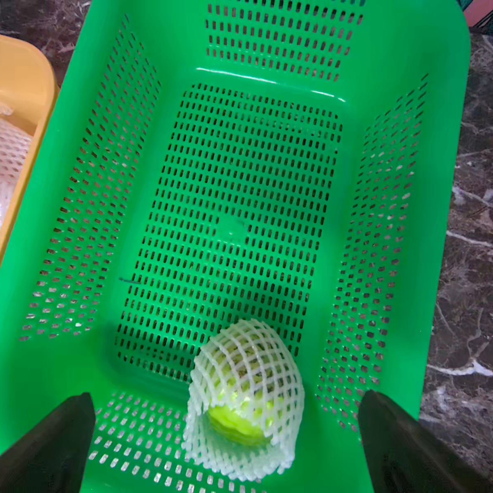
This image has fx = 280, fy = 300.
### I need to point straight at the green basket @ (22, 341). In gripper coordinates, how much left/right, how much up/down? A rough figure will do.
left 14 cm, then down 5 cm

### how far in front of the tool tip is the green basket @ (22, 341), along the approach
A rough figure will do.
8 cm

